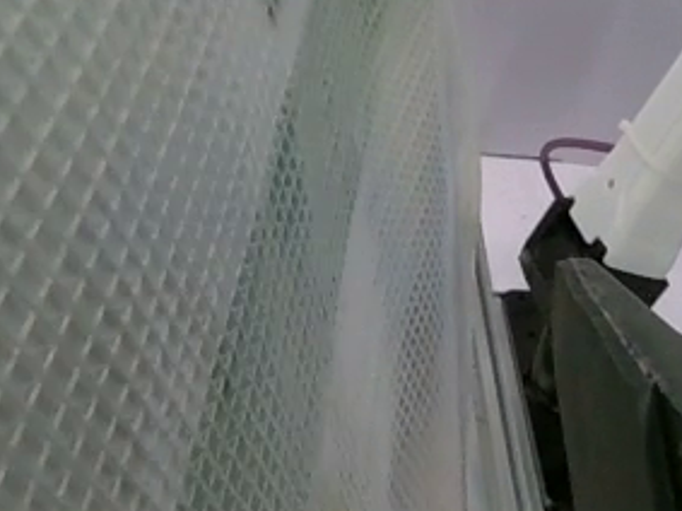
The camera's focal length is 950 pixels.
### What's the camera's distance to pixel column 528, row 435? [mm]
640 mm

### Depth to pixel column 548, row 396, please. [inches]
25.7 in

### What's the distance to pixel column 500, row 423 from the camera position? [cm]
64.6 cm

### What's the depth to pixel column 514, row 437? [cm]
63.6 cm

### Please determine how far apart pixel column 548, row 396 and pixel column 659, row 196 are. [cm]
17.9 cm

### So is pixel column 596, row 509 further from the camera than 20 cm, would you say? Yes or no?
No

